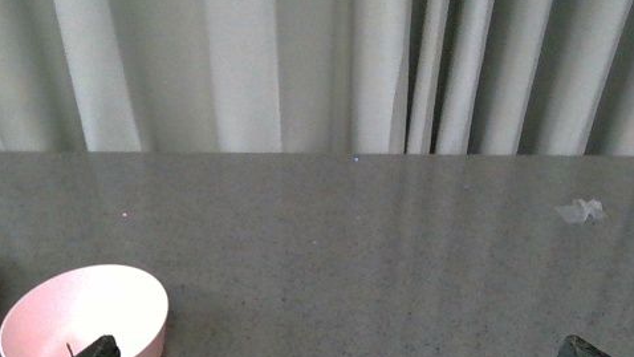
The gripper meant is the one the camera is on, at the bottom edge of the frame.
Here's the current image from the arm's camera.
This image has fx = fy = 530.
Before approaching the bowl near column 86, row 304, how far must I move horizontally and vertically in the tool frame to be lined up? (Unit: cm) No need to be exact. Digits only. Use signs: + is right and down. [-18, 20]
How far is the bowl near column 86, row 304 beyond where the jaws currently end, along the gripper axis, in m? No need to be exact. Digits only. 0.27
